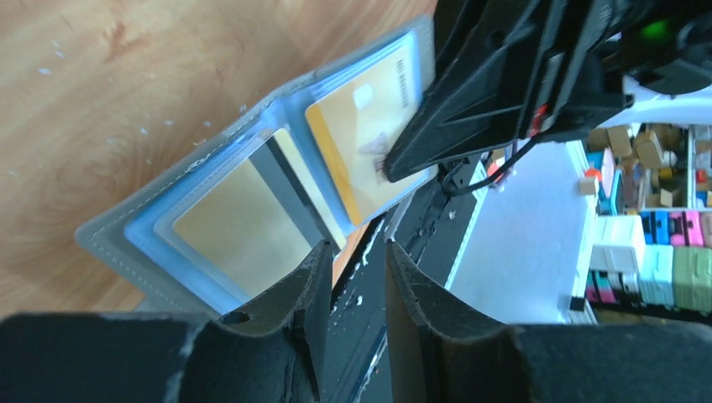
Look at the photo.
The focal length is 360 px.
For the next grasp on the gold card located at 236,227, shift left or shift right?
left
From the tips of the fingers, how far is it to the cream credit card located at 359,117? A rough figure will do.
approximately 6 centimetres
